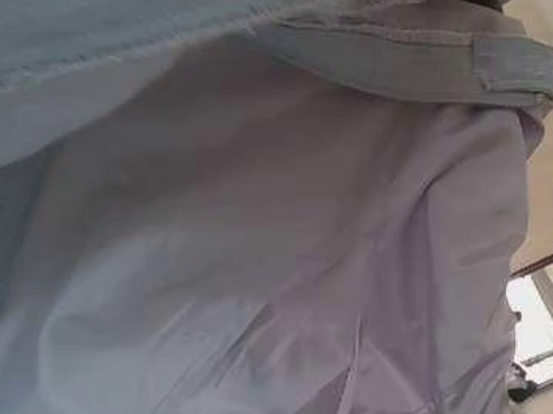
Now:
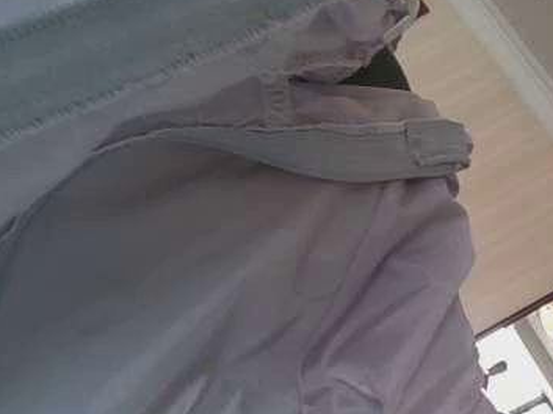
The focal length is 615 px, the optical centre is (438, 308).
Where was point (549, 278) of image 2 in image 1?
out of view
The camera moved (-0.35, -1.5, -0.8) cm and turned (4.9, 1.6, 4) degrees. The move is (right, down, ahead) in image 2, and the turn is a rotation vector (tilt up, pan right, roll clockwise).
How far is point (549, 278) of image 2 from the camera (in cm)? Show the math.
In image 1: out of view, so can't triangulate
Depth by eye ≈ 387.6 cm
